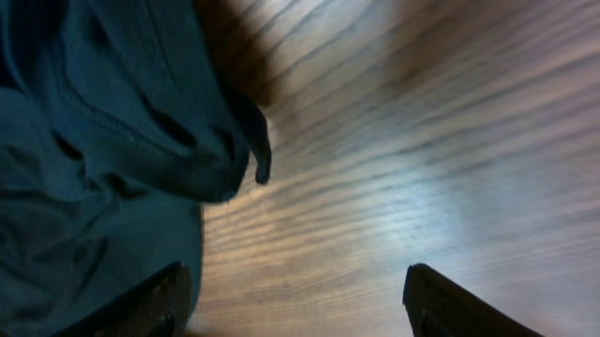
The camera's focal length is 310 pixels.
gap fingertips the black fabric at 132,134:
8.9 centimeters
